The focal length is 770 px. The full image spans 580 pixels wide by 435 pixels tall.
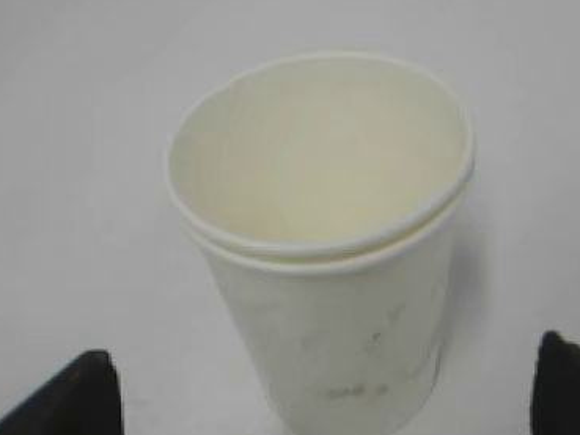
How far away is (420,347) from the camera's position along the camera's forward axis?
0.194m

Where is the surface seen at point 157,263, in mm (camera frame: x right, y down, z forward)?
(-47, 16, 281)

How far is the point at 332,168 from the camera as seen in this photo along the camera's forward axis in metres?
0.215

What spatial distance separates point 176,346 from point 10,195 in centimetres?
11.7

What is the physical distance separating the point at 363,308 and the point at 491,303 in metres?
0.089

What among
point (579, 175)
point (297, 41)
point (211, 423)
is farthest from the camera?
point (297, 41)

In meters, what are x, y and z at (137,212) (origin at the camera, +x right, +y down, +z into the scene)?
(-0.059, -0.002, 0.303)

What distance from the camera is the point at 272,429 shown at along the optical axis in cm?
22.2

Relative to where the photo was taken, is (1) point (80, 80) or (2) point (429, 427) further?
(1) point (80, 80)

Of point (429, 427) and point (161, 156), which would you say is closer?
point (429, 427)

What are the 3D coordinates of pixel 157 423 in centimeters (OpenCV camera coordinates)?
(-3.9, 6.1, 23.0)

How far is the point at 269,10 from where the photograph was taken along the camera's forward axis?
0.409m

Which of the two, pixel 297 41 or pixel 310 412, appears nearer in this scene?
pixel 310 412

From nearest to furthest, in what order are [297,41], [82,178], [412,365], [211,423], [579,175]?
1. [412,365]
2. [211,423]
3. [579,175]
4. [82,178]
5. [297,41]

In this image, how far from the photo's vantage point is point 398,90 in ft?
0.643

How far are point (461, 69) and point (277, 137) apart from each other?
164 mm

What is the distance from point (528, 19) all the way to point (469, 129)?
0.224m

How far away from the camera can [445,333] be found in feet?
0.779

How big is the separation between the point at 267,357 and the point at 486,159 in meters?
0.142

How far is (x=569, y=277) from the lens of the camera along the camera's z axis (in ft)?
0.810

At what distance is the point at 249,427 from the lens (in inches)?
8.80

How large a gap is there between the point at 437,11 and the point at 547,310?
0.198 m

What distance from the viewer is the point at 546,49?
13.66 inches
